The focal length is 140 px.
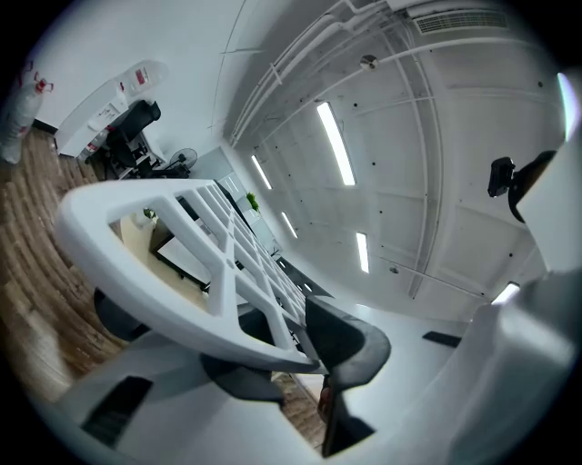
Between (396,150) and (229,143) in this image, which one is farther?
(229,143)

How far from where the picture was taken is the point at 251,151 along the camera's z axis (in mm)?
4572

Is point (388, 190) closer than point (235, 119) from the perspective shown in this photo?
Yes

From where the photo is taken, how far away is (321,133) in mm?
2493

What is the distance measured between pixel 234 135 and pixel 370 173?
3839mm

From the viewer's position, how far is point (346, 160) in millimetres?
1641

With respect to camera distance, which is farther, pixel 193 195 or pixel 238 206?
pixel 238 206

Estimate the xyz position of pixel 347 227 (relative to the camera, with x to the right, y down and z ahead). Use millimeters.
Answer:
(1621, -120, 3776)

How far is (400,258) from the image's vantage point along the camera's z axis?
2835mm

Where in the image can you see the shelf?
(193, 314)

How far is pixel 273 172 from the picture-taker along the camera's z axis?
15.946 ft

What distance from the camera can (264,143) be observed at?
4122 millimetres

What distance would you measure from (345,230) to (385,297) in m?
2.219

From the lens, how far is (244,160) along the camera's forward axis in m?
4.550

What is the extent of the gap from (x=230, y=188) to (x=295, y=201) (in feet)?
7.835

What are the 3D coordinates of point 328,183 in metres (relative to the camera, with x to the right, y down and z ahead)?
(0.950, -1.224, 3.327)

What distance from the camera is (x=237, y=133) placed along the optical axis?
3.230 metres

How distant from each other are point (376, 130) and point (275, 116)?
2.523 meters
